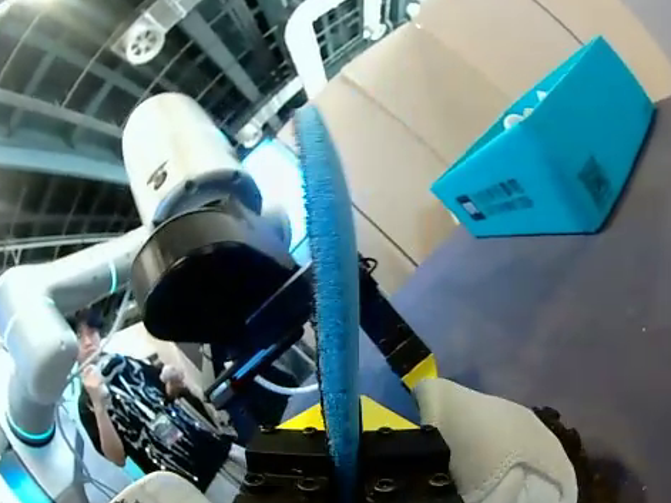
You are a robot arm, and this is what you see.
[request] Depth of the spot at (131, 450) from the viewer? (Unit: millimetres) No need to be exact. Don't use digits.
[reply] Eight hundred thirty-one millimetres
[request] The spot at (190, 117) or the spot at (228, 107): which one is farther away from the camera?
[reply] The spot at (228, 107)
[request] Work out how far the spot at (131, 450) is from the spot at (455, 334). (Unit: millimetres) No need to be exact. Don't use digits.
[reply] One thousand three hundred thirty-five millimetres
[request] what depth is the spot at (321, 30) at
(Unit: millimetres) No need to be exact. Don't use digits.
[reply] Four thousand two hundred eleven millimetres
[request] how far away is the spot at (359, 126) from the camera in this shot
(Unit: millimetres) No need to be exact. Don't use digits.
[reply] One thousand nine hundred twenty-three millimetres
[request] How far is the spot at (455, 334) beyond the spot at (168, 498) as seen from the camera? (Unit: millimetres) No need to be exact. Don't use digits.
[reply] Two hundred thirty-seven millimetres
